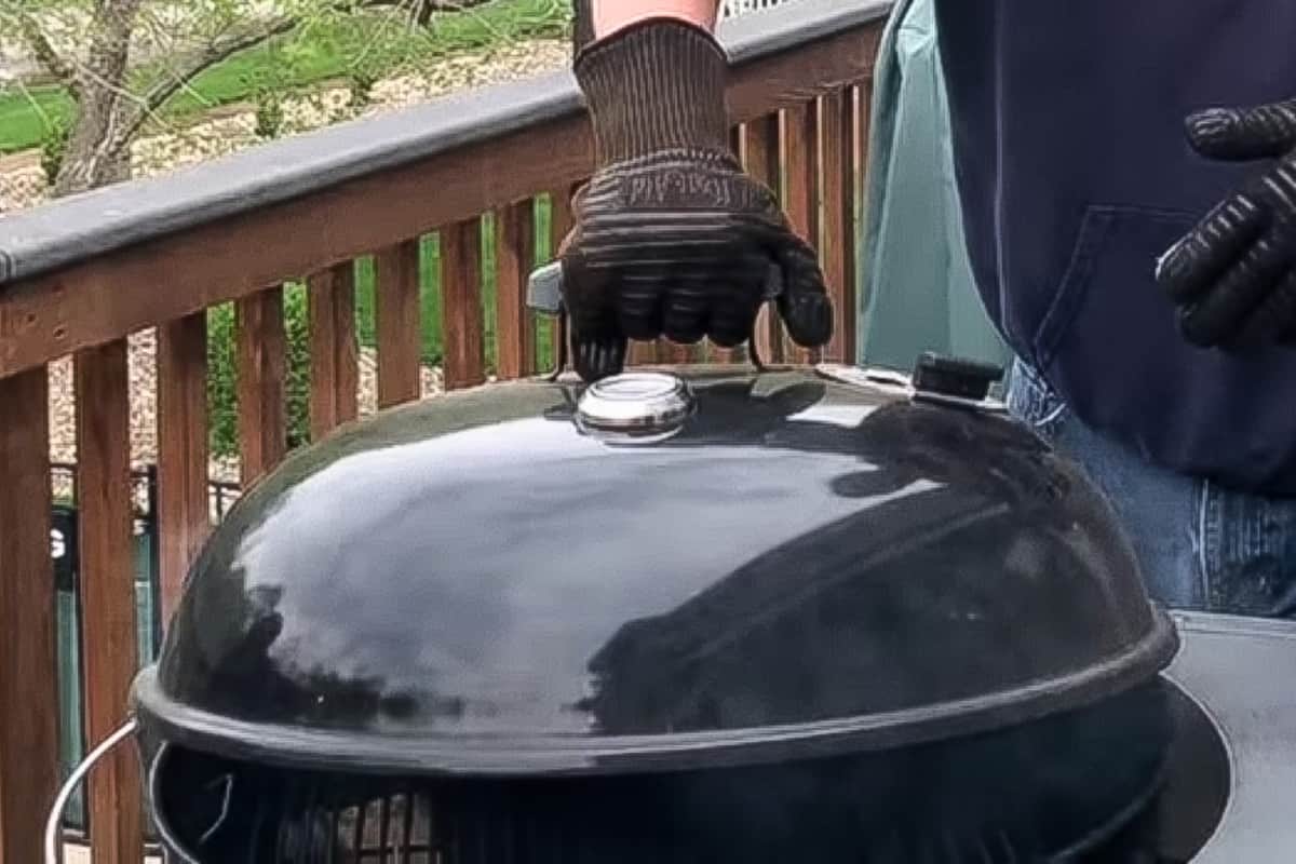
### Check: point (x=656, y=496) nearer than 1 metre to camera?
no

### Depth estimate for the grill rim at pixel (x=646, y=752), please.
2.20 metres

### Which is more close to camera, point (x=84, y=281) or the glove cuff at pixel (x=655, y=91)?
the glove cuff at pixel (x=655, y=91)

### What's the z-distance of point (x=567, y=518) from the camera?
2.27 metres

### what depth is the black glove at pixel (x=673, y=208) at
2.71 metres

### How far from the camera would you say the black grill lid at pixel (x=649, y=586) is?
2.24 metres

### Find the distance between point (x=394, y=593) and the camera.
2.27 metres

